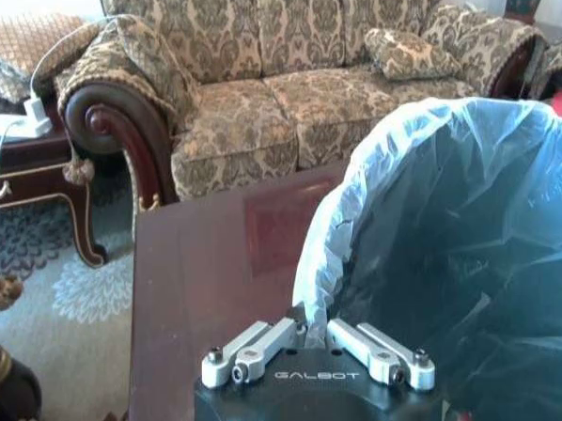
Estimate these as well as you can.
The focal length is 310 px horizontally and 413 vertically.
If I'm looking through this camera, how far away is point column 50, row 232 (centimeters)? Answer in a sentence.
In camera coordinates, point column 50, row 232 has a depth of 153.9 cm.
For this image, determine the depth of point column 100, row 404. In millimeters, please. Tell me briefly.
The depth of point column 100, row 404 is 1019 mm.
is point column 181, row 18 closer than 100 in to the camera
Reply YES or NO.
YES
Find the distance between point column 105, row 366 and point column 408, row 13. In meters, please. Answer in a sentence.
The Euclidean distance from point column 105, row 366 to point column 408, row 13 measures 2.093 m.
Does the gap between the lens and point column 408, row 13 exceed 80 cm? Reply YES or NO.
YES
